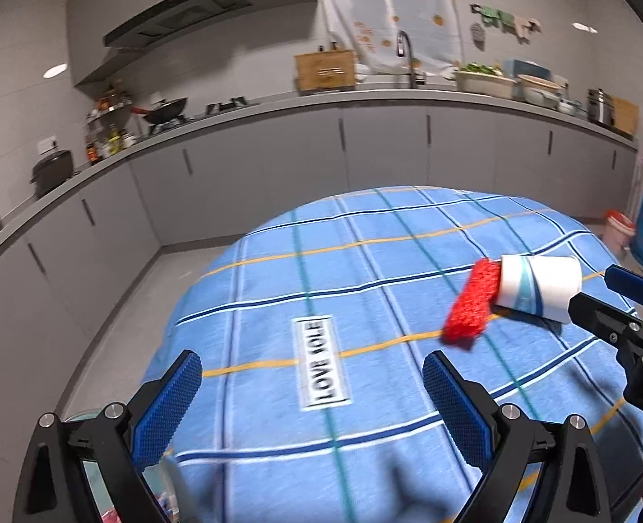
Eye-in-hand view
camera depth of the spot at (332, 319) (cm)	26.3
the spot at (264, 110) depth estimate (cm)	117.8
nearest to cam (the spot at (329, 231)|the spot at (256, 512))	spot at (256, 512)
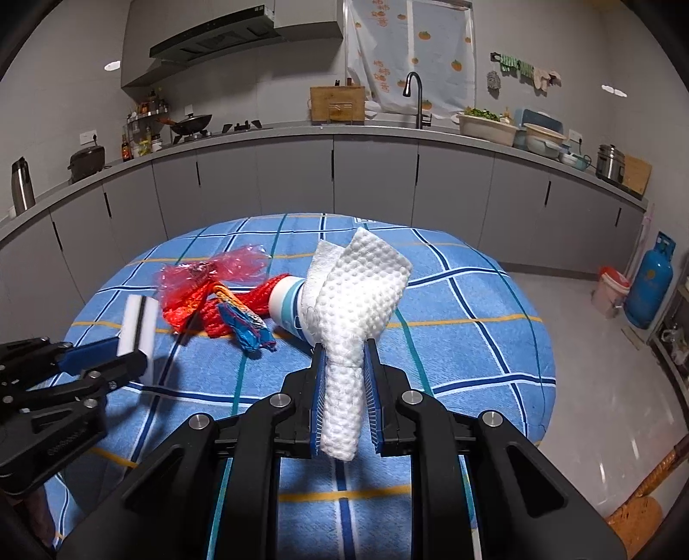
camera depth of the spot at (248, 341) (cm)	22.2
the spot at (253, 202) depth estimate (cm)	144.5
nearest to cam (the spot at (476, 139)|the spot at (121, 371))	spot at (121, 371)
